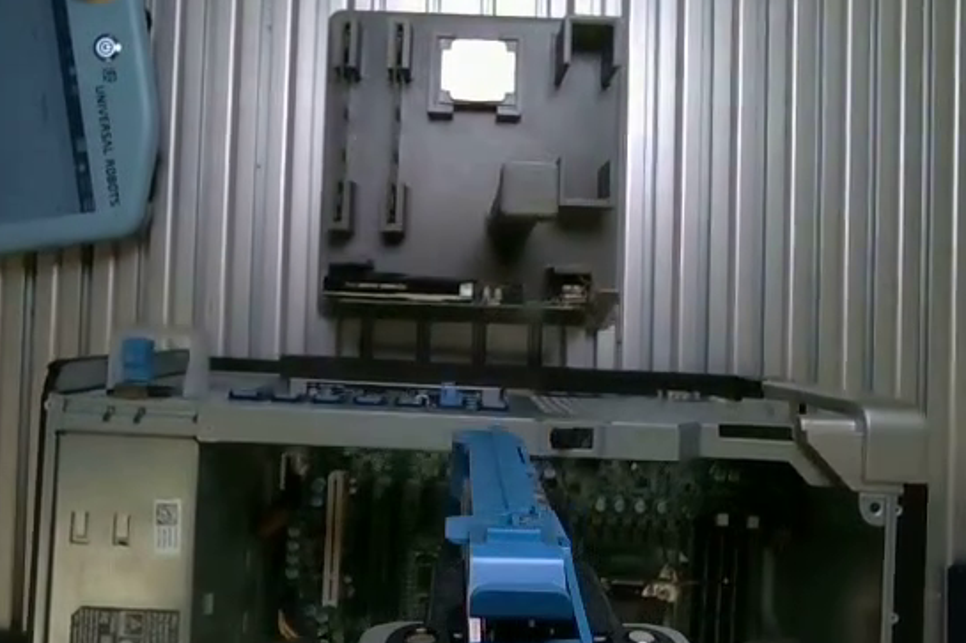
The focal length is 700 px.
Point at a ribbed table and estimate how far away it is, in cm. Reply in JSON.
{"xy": [814, 146], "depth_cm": 49.8}
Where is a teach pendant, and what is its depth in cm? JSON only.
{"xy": [7, 57], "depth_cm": 46.1}
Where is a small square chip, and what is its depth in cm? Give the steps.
Location: (477, 68)
Edge pixels: (440, 72), (514, 72)
Span in the image = 514 - 440 = 74 px
Physical span: about 5.0 cm
Distance = focal length * physical span / span in the image = 700 * 5.0 / 74 = 47.3 cm
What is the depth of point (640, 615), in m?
0.47
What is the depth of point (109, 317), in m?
0.48
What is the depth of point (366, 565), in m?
0.47
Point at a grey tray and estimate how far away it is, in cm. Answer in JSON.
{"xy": [475, 172], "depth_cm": 48.1}
